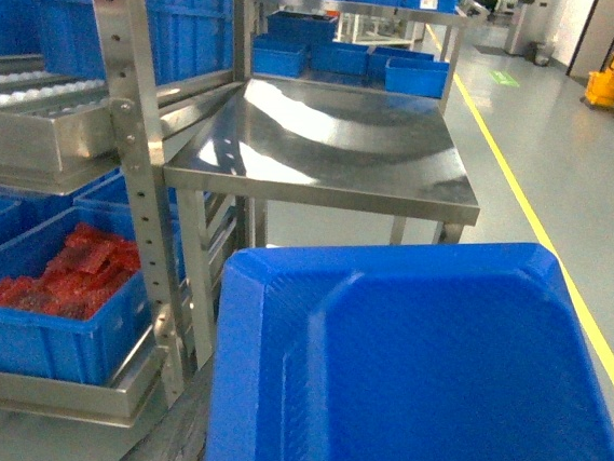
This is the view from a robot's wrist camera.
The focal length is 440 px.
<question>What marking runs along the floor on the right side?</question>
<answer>A long yellow line runs along the floor.</answer>
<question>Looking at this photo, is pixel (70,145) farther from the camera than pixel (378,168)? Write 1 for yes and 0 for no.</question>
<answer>0</answer>
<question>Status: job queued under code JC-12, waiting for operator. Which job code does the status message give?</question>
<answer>JC-12</answer>
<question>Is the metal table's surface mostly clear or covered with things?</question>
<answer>Mostly clear</answer>
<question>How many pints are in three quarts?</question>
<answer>There are six pints in three quarts.</answer>
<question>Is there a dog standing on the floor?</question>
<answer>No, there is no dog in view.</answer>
